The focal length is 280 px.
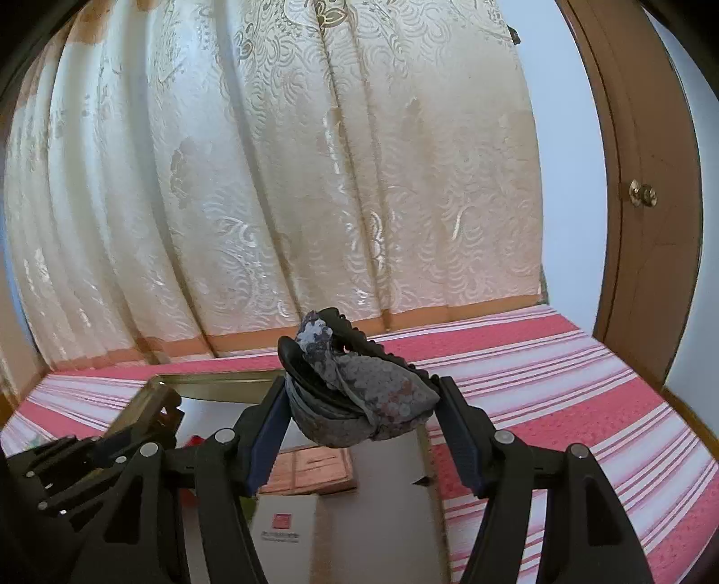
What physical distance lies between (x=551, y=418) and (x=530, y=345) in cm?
12.4

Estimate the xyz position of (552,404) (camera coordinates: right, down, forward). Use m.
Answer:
(0.183, 0.092, 0.208)

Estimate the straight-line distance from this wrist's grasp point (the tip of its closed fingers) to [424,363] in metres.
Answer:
0.195

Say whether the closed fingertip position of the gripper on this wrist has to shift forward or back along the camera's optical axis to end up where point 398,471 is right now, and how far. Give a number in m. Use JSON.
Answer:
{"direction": "forward", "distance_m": 0.047}

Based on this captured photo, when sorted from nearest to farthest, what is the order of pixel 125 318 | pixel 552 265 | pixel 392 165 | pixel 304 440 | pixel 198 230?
pixel 304 440
pixel 392 165
pixel 198 230
pixel 125 318
pixel 552 265

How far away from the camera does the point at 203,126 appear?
0.234m

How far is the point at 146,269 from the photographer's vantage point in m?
0.298

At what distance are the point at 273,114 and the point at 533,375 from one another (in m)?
0.423

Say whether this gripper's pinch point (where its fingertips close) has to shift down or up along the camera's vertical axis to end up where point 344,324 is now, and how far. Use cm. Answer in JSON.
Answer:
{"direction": "up", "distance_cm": 2.9}

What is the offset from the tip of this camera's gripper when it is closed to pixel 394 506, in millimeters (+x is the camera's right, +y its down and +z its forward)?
(20, 95, 20)

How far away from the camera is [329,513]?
0.480 feet

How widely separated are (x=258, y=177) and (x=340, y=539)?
1.173ft

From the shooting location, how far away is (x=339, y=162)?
0.271m

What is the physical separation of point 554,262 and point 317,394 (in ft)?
1.703

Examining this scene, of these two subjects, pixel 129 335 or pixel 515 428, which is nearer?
pixel 515 428

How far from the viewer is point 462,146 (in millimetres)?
266

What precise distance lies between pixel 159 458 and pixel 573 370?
350 mm

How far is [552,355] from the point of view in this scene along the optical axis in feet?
0.896

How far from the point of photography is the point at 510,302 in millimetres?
380

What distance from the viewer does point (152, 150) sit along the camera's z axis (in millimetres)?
251

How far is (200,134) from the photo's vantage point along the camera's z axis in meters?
0.238

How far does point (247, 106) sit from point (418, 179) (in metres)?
0.248

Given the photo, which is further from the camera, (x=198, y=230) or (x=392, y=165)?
(x=198, y=230)

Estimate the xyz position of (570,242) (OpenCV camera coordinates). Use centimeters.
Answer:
(40.1, -12.8, 41.1)

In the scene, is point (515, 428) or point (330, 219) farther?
point (330, 219)

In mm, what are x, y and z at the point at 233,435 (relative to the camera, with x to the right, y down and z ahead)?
(-40, 40, 73)

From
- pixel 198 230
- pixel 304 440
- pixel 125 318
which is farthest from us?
pixel 125 318
